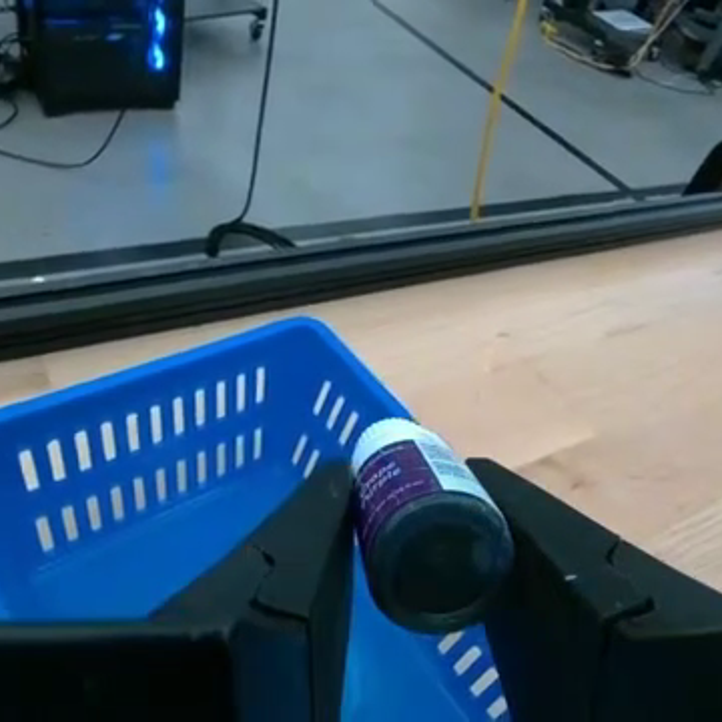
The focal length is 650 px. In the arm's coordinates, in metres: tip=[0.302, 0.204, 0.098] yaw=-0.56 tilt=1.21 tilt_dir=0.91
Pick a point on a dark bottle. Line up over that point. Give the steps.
Dark bottle: pixel (422, 526)
Spot straight below the gripper: (406, 480)
Error right in the picture ≈ -0.006 m, after correcting for the viewing angle (in raw pixels, the point is right of the landing spot)
Error up in the picture ≈ -0.023 m
Picture right, in the arm's axes = (cos(yaw), sin(yaw)) = (cos(-0.56), sin(-0.56)) = (0.847, -0.531)
Picture up, in the arm's axes = (-sin(yaw), cos(yaw)) = (0.531, 0.847)
Move = error right × picture right + error up × picture up = -0.006 × (0.847, -0.531) + (-0.023) × (0.531, 0.847) = (-0.017, -0.016) m
Target = tip + move = (0.302, 0.204) + (-0.017, -0.016) = (0.285, 0.188) m
Length of the move = √((-0.017)² + (-0.016)²) = 0.023 m
Lined up already (within 0.02 m)? 0.023 ≥ 0.02, so no
